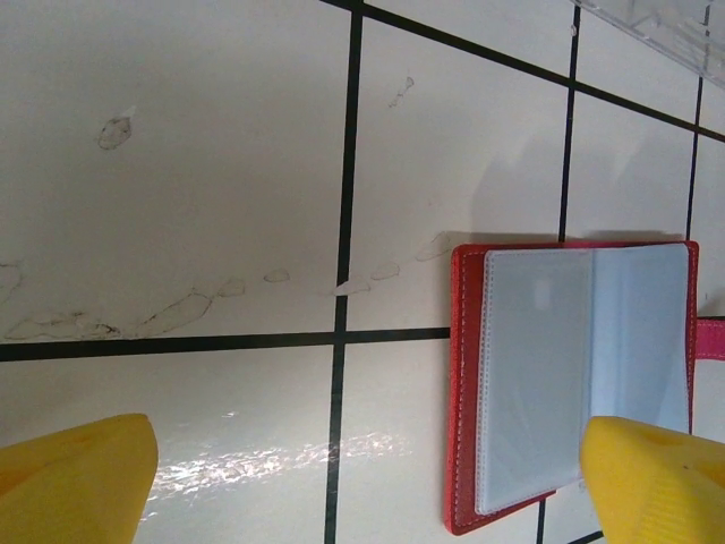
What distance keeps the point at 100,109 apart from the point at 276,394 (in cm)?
8.6

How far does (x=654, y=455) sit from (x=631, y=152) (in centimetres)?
17.3

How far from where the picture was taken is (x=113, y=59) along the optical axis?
104 mm

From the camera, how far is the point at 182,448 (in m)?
0.12

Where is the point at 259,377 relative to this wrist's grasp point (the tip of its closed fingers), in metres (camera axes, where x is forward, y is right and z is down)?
(0.032, -0.030, -0.005)

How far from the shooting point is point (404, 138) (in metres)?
0.14

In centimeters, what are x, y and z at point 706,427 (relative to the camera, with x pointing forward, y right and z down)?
(25.3, 19.7, 8.7)

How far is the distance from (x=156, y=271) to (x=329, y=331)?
0.05 metres

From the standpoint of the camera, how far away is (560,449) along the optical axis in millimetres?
177

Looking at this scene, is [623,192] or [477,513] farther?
[623,192]

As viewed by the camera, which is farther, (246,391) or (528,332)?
(528,332)

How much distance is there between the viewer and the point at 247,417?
0.12 metres

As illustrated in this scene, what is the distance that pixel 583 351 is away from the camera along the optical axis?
18.1cm

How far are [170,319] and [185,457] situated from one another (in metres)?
0.04

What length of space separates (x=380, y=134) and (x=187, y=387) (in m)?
0.09

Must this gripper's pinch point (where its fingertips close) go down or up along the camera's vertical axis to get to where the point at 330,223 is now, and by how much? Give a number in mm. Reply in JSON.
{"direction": "up", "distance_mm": 49}

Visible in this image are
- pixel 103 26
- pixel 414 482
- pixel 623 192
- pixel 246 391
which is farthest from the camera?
pixel 623 192

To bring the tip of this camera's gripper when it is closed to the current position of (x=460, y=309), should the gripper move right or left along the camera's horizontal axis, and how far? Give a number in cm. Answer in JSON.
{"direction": "right", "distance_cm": 3.2}

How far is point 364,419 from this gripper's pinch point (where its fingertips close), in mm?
51

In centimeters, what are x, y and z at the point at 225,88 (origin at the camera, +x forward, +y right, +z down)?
(11.7, -3.5, -4.9)

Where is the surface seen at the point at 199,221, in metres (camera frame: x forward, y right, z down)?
(0.116, -0.042, -0.014)

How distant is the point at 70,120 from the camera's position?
0.331 feet

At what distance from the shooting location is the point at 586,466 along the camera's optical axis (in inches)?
3.64

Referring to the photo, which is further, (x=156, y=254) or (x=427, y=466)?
(x=427, y=466)

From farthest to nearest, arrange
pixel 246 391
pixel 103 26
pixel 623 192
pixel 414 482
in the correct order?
pixel 623 192 > pixel 414 482 > pixel 246 391 > pixel 103 26

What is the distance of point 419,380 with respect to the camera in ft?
0.50

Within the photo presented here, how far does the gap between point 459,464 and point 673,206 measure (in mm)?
172
